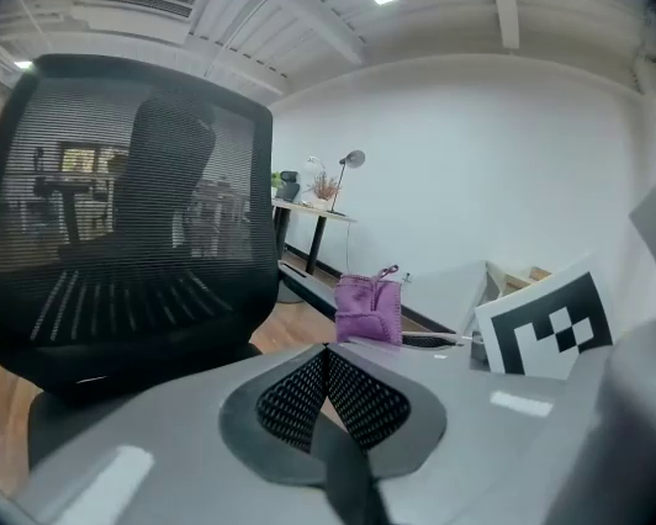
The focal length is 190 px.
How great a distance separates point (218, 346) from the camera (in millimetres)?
318

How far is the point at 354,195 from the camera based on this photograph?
200.3cm

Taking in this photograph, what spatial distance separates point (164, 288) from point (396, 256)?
1.777 m

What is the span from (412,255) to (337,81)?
257.8 centimetres

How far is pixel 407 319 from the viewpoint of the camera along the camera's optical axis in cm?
163.1

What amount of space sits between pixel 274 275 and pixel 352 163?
122.9 cm

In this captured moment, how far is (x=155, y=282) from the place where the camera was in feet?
0.661

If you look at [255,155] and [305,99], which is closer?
[255,155]

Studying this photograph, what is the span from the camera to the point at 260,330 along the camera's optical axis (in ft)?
3.424

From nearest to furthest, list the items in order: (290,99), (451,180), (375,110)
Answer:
(451,180)
(375,110)
(290,99)

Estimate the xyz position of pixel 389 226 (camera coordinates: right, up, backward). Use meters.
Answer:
(0.605, 0.357, -1.777)

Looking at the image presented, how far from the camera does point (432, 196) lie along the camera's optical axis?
4.886ft

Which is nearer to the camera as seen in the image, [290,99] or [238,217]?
[238,217]

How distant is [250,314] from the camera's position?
32.5 cm

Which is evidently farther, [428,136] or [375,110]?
[375,110]

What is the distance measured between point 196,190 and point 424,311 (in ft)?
5.986

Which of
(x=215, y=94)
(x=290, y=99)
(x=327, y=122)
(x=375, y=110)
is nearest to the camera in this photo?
(x=215, y=94)

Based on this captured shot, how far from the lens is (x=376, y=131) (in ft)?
5.718

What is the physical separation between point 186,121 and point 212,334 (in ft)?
1.199

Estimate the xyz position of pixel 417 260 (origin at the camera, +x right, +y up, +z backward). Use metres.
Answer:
(0.818, 0.013, -1.620)

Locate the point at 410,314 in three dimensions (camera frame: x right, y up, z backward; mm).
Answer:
(772, -497, -1657)

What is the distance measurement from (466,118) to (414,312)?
1824 mm

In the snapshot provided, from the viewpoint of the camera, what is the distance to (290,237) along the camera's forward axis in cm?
277.1
